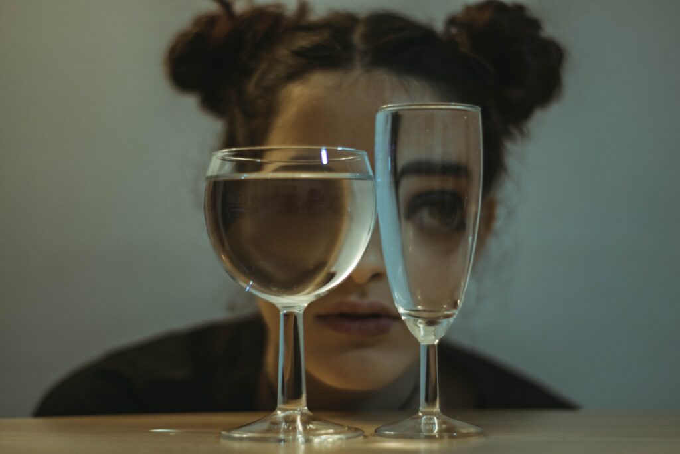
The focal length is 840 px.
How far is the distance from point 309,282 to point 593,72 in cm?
67

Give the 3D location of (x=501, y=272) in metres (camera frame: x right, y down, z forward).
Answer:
(0.21, 0.06, 1.11)

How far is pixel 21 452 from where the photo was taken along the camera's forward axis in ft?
1.81

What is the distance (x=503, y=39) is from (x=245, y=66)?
344 mm

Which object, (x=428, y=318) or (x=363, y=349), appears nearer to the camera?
(x=428, y=318)

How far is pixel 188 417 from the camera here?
33.7 inches

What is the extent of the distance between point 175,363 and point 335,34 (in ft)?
1.59

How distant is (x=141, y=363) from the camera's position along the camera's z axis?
1109 mm

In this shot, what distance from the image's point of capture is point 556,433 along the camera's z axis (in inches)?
26.4

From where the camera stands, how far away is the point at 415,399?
112 cm

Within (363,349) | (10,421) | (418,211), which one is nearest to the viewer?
(418,211)

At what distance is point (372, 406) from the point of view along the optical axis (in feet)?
3.61

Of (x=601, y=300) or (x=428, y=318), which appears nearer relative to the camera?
(x=428, y=318)

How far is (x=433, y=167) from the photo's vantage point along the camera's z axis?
61 centimetres

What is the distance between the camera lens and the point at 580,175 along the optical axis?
1.11 m

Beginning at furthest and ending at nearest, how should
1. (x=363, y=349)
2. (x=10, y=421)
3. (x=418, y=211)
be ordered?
(x=363, y=349) → (x=10, y=421) → (x=418, y=211)

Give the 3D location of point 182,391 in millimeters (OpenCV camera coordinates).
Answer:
(-211, 222, 1126)

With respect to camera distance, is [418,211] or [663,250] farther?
[663,250]

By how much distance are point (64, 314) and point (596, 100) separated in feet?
2.49

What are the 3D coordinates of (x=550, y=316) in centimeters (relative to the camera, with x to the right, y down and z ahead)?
(28, 12, 111)

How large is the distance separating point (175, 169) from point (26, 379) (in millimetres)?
339

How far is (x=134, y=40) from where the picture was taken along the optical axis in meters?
1.10

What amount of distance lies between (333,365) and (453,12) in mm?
490
